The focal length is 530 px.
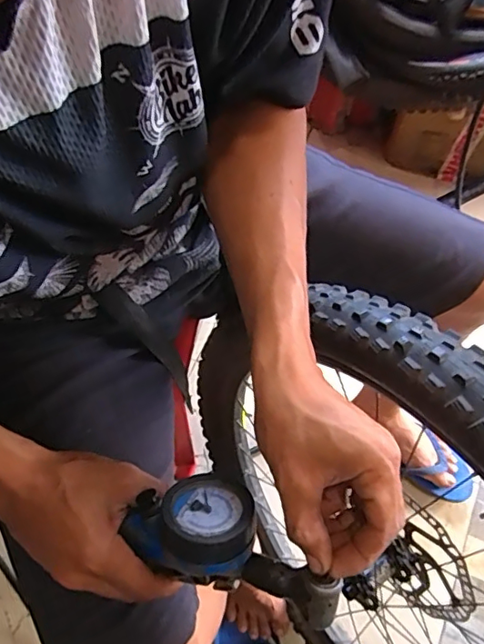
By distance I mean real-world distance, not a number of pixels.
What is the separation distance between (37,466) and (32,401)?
108 millimetres

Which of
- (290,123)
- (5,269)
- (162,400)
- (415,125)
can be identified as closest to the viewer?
(5,269)

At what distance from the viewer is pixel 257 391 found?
0.337 meters

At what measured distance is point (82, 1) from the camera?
0.730 ft

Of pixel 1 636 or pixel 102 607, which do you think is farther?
pixel 1 636

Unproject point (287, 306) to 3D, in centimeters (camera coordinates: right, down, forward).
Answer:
(3.0, -1.0, 35.1)

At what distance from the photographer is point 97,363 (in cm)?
48.6

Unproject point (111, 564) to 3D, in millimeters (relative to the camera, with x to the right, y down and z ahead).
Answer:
(-86, 160, 344)

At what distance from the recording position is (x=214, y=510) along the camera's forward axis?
1.137 feet

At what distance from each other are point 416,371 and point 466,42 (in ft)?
2.651

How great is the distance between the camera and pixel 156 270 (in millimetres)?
475

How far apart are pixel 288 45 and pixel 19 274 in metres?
0.233

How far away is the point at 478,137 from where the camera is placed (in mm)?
1146

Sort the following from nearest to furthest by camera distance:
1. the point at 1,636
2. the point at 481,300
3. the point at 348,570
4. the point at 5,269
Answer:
the point at 348,570
the point at 5,269
the point at 481,300
the point at 1,636

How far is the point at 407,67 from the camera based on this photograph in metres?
1.015

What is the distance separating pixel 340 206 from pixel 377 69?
621 millimetres

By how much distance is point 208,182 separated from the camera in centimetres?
40.1

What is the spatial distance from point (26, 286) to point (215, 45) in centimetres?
19.7

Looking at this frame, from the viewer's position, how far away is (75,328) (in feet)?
1.591

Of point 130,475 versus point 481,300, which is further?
point 481,300

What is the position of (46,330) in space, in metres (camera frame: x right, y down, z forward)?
(-0.175, 0.008, 0.477)

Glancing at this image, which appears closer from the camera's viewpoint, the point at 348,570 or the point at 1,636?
the point at 348,570
